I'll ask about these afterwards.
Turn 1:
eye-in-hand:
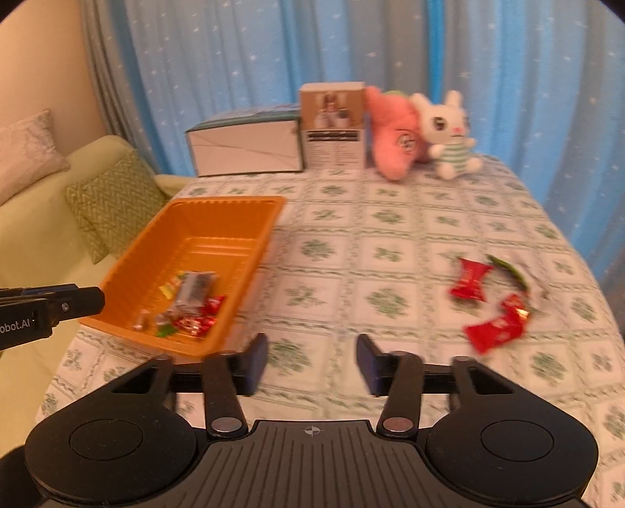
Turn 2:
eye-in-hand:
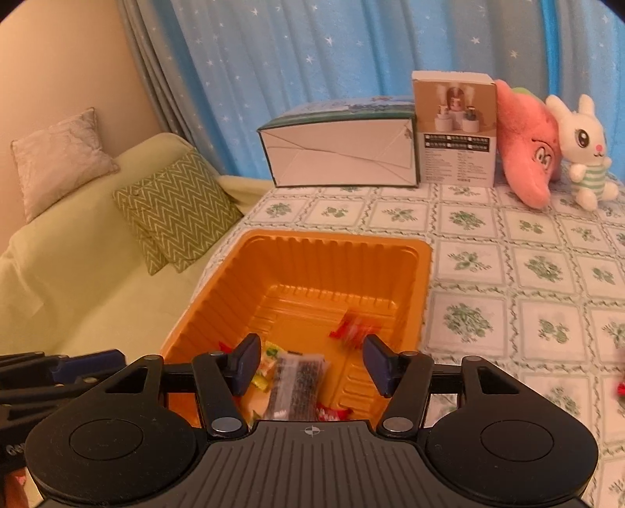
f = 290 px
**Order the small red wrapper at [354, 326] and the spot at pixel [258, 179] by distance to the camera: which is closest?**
The small red wrapper at [354, 326].

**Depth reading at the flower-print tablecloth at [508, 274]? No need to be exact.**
288 millimeters.

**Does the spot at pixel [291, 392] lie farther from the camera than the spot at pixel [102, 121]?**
Nope.

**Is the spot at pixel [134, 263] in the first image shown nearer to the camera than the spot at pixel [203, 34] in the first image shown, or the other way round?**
The spot at pixel [134, 263] in the first image shown.

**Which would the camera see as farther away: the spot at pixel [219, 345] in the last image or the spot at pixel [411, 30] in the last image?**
The spot at pixel [411, 30] in the last image.

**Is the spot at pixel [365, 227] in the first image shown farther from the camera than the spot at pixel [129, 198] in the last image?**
Nope.

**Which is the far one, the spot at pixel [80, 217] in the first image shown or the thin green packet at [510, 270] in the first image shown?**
The spot at pixel [80, 217] in the first image shown.

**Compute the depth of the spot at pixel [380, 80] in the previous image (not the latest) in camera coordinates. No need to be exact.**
688 millimeters.

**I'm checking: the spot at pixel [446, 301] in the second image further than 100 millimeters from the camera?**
Yep.

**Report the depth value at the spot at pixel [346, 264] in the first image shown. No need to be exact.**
400 millimeters.

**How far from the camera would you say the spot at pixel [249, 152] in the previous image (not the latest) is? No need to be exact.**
614 millimeters.

